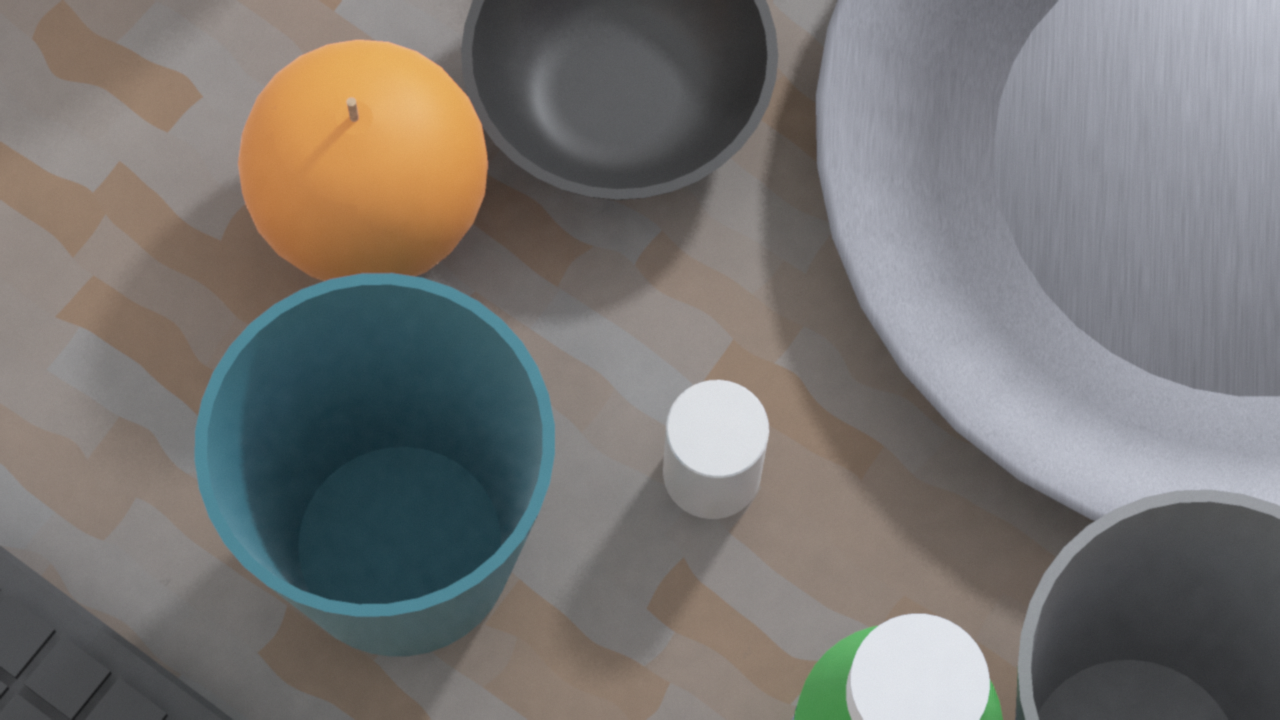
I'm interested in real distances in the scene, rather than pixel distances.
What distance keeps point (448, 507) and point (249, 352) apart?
0.099 m

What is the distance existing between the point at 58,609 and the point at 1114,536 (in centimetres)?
27.9

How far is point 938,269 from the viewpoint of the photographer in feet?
2.621

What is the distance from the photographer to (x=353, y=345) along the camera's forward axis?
2.407 feet

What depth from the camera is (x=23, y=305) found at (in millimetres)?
806

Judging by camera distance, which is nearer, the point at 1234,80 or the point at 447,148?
the point at 447,148

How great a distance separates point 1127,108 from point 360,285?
0.805ft

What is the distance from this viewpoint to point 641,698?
771 mm

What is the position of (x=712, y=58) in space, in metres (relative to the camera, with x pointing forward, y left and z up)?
(0.825, -0.021, 0.086)

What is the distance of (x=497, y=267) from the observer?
811 millimetres

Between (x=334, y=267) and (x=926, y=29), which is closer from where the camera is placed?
(x=334, y=267)

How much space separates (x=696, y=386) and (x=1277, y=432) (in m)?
0.163

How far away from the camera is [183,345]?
80.2cm

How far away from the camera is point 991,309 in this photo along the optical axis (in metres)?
0.799

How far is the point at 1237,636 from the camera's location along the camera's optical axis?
2.415 feet

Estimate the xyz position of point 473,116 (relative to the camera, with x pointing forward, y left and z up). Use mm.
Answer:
(779, 45, 66)
